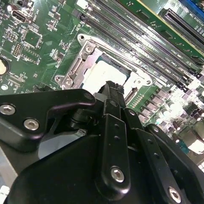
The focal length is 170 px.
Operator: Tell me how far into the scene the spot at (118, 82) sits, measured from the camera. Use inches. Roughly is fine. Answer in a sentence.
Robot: The spot at (118, 82) lies at roughly 8 inches from the camera.
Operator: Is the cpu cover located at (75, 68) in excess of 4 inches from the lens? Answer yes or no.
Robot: yes
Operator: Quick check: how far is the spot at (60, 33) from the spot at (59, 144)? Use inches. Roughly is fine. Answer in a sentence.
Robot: Between the spot at (60, 33) and the spot at (59, 144), the distance is 5 inches.
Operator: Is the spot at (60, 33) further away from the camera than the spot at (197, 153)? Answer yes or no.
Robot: no
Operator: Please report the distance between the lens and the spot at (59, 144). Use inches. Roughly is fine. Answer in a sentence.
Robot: From the viewpoint of this photo, the spot at (59, 144) is 8 inches away.
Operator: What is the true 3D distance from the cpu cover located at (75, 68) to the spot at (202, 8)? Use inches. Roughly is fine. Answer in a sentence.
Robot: The actual distance between the cpu cover located at (75, 68) and the spot at (202, 8) is close to 5 inches.
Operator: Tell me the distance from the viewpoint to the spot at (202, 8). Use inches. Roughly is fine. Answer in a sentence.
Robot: The spot at (202, 8) appears at a camera distance of 6 inches.
